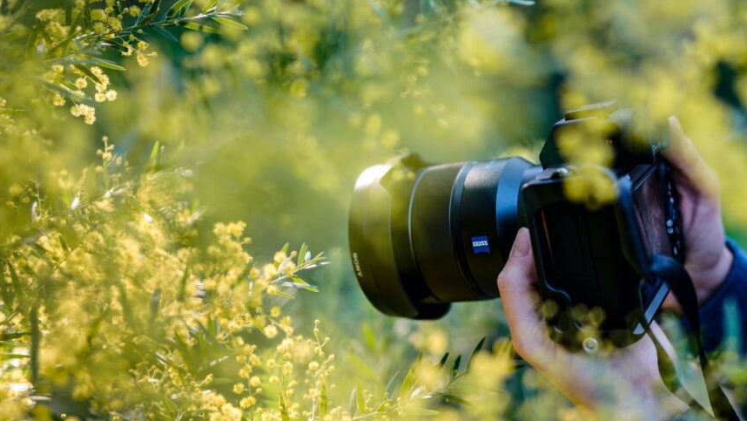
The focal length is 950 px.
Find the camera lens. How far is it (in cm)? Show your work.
Position in the image: (434, 232)
Opposite edges: (357, 276), (539, 169)
Apparent span = √((539 − 357)² + (276 − 169)²) = 211 px
Actual span ≈ 13.6 cm
Depth = focal length × actual span ÷ apparent span = 950 × 13.6 ÷ 211 = 61.2 cm
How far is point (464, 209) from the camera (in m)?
0.592
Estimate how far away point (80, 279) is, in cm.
44.2
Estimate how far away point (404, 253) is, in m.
0.614
